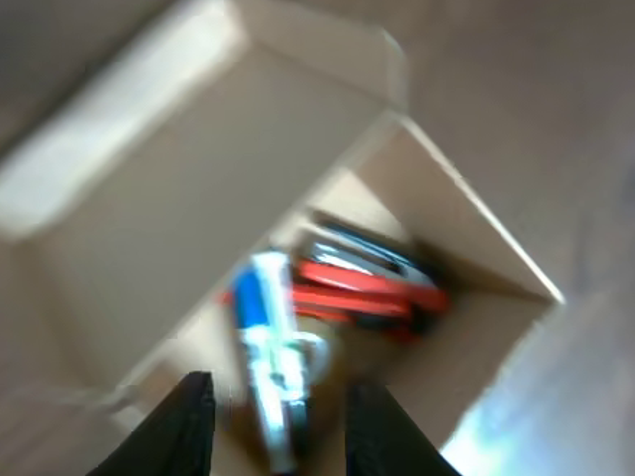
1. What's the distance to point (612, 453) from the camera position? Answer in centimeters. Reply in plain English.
40 centimetres or so.
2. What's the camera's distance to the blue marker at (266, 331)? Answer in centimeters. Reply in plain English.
The blue marker at (266, 331) sits about 28 centimetres away.
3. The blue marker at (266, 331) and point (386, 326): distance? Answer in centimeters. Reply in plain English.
About 9 centimetres apart.
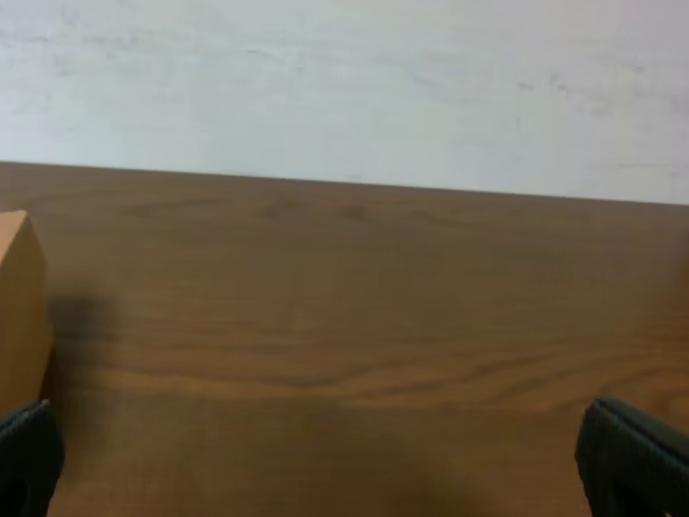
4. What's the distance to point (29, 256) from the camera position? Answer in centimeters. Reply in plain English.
28 centimetres or so.
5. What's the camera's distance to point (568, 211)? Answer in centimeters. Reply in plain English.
Point (568, 211) sits about 63 centimetres away.
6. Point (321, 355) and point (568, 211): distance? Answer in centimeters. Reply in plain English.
About 41 centimetres apart.
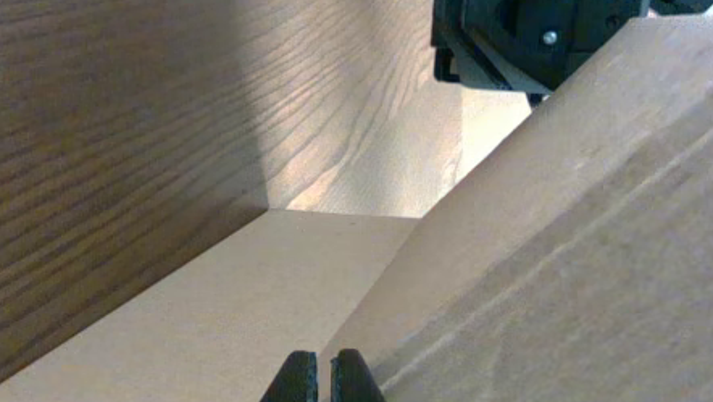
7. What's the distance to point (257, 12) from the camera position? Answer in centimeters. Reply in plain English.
30 centimetres or so.
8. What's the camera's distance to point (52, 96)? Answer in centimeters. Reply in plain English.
Point (52, 96) sits about 18 centimetres away.
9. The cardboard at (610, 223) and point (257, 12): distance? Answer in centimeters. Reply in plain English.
About 26 centimetres apart.
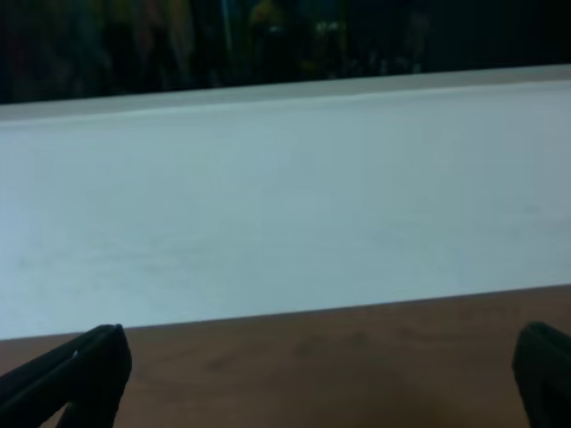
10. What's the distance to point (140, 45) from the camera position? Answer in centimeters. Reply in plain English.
56 centimetres or so.
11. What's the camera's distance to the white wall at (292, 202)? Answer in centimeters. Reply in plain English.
The white wall at (292, 202) sits about 60 centimetres away.
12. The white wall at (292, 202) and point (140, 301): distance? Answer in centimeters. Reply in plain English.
About 31 centimetres apart.
